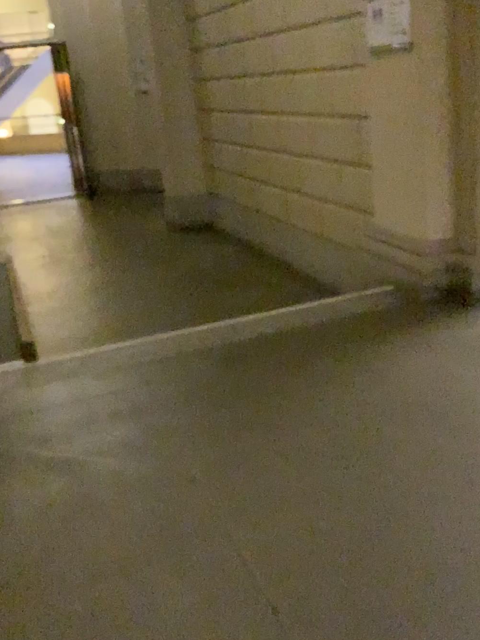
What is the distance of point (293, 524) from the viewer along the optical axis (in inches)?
80.2

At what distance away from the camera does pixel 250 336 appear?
11.3 ft

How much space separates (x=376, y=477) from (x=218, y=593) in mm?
623

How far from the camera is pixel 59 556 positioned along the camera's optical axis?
2027 mm

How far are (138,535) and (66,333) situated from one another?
7.60 feet

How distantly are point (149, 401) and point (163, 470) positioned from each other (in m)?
0.54

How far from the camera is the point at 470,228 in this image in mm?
3647

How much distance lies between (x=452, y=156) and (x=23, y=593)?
2709mm

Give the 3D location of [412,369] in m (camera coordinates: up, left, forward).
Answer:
(-0.19, -0.65, 2.92)

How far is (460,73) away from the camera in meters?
3.50

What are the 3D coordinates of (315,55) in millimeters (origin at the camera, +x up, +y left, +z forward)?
(1676, -478, 4865)

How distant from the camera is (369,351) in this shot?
314 cm

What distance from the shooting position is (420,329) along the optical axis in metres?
3.32

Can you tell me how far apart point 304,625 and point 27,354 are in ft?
8.23

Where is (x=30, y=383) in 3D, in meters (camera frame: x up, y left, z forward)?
(-0.26, 0.85, 3.19)

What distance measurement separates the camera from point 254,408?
9.02ft

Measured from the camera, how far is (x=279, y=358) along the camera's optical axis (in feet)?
10.4
